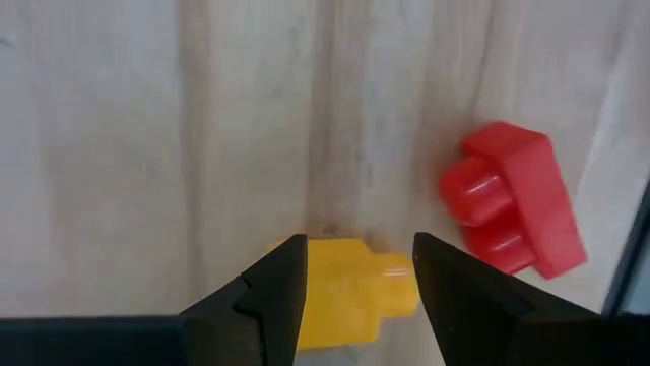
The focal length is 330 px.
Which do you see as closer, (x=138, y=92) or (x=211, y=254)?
(x=138, y=92)

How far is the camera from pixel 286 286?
0.08 m

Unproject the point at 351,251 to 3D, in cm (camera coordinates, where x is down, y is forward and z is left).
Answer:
(2.6, 13.3, -1.0)

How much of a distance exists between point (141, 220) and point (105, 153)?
1.10 inches

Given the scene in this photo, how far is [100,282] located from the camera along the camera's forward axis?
0.430 ft

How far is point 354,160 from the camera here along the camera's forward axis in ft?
0.45

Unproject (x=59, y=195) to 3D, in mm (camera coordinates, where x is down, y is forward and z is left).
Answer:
(3, 119, 98)

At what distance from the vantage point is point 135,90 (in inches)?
4.48

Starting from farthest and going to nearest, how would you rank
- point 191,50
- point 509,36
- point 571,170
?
point 571,170 > point 509,36 > point 191,50

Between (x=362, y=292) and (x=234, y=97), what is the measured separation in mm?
86

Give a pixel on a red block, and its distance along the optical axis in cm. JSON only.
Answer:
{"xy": [513, 203], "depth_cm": 12.5}

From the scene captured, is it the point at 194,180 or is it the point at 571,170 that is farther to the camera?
the point at 571,170

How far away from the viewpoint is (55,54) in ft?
0.35

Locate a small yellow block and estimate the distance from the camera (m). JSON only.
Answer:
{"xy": [350, 295], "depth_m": 0.120}

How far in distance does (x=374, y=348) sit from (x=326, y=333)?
64 mm

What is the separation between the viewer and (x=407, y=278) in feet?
0.42

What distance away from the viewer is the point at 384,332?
16.9cm

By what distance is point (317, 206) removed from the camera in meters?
0.14

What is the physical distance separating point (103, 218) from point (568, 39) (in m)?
0.20
